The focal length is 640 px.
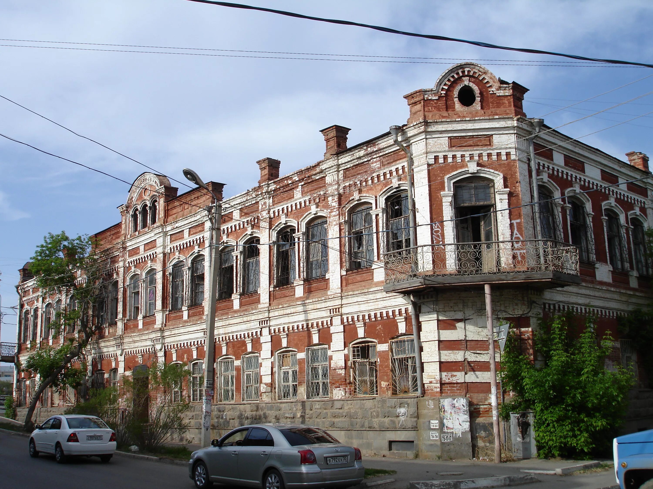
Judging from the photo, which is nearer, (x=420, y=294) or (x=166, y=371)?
(x=420, y=294)

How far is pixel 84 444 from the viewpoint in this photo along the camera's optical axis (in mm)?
16703

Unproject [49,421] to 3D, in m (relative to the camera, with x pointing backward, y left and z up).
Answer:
(-18.19, 7.83, -5.01)

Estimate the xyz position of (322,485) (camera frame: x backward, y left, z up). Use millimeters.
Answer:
(-10766, 64, -4052)

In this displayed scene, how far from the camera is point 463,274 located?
16031 mm

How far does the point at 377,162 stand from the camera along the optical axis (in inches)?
754

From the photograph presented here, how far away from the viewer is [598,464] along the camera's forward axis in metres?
14.2

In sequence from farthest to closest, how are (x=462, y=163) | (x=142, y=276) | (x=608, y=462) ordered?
(x=142, y=276) → (x=462, y=163) → (x=608, y=462)

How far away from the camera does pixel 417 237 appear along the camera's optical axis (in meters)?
17.2

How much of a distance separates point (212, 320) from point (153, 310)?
10481 millimetres

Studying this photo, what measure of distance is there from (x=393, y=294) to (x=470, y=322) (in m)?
2.48

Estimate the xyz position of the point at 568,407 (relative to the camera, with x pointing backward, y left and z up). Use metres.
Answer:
(-15.20, -5.73, -3.86)

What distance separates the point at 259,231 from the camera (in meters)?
23.1

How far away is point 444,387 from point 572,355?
325cm

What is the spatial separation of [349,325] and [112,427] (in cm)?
839

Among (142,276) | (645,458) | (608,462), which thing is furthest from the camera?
(142,276)

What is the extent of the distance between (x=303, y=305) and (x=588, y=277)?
8650 millimetres

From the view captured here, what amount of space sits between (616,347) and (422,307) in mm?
6725

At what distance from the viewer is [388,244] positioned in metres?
18.5

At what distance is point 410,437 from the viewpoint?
16.6m

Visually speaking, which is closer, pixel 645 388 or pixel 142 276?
pixel 645 388

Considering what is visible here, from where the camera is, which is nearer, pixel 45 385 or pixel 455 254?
pixel 455 254

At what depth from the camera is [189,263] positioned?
2595 centimetres
